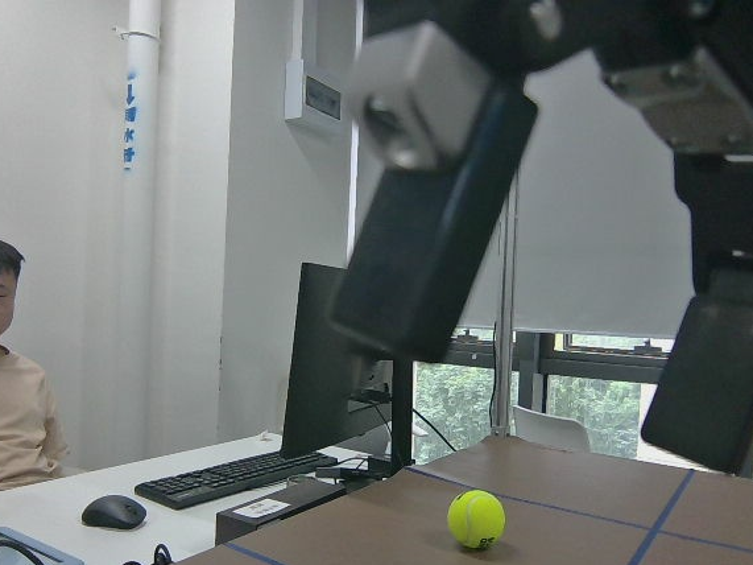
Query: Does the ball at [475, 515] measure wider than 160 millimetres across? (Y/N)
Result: N
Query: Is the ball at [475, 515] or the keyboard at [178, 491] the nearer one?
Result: That's the ball.
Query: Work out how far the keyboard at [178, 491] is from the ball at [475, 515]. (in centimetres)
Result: The distance is about 65.3 centimetres.
